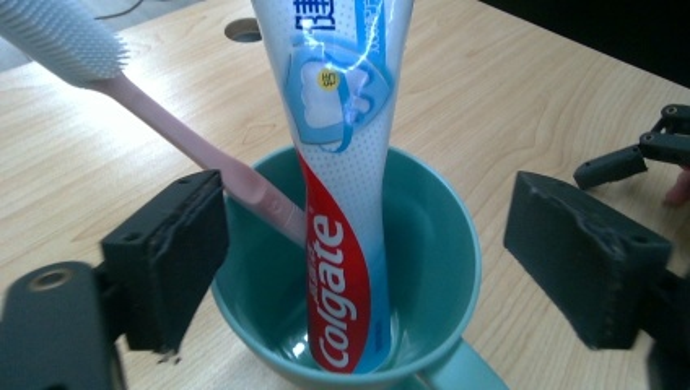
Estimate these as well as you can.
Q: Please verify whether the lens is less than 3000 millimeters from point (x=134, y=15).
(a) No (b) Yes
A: b
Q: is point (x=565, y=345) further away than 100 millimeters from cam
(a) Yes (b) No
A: a
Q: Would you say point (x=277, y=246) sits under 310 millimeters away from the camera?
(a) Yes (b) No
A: a
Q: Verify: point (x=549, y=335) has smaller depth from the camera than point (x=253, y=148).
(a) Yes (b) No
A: a
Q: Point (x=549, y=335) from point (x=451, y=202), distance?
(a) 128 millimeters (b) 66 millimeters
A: a
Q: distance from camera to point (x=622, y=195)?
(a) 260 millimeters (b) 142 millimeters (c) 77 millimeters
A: a
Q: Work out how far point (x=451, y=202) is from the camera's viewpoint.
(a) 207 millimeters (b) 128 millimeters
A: b
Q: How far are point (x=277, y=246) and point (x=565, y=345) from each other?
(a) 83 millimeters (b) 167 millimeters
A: b
